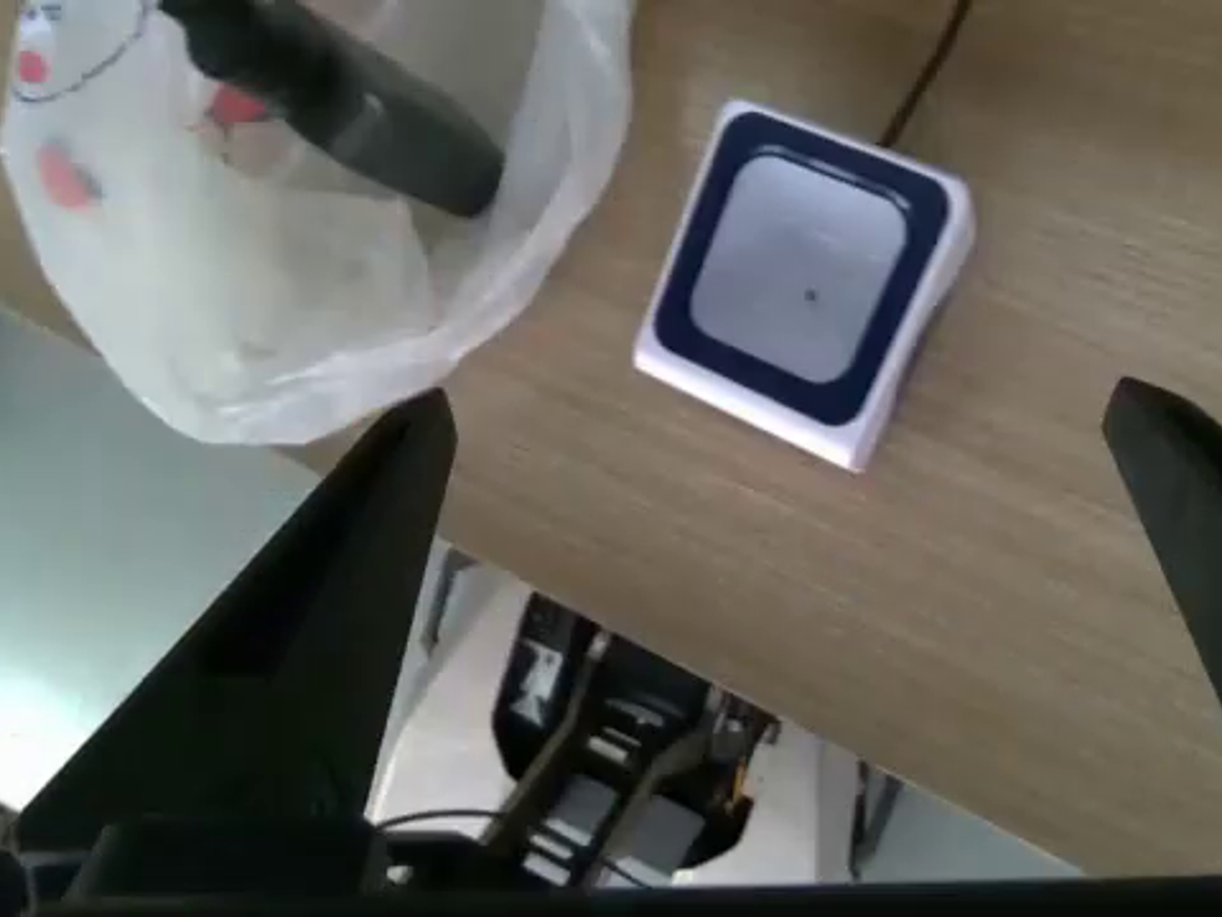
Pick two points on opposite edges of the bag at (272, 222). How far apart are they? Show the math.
Real span ≈ 21.9 cm
Endpoints: (21, 222), (579, 222)
Apparent span = 579 - 21 = 558 px
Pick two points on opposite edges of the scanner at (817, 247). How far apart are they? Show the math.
Real span ≈ 9.9 cm
Endpoints: (743, 421), (862, 142)
Apparent span = √((862 - 743)² + (421 - 142)²) = 303 px
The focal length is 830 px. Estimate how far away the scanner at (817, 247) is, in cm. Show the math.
Distance from the camera = focal length · real span / apparent span = 830 · 9.9 / 303 = 27.1 cm
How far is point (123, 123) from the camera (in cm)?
32.8
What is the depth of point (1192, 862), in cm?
29.2
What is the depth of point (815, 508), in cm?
33.4
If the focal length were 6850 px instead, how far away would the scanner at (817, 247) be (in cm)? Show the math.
Distance from the camera = focal length · real span / apparent span = 6850 · 9.9 / 303 = 223.8 cm
